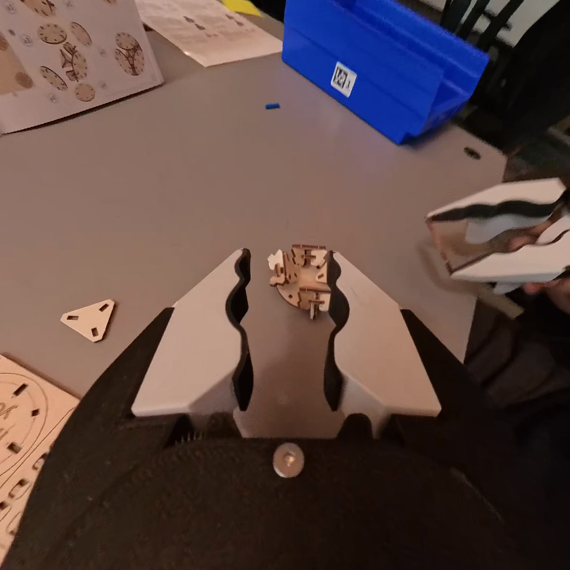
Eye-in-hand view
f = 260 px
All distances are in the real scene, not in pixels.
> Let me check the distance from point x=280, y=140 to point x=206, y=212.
16.2 centimetres
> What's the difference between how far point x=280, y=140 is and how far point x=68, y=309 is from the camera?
15.6 centimetres
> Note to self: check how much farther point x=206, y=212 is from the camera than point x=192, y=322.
16.2 centimetres
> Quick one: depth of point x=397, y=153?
39.6 centimetres
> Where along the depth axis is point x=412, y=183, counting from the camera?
36.3 centimetres
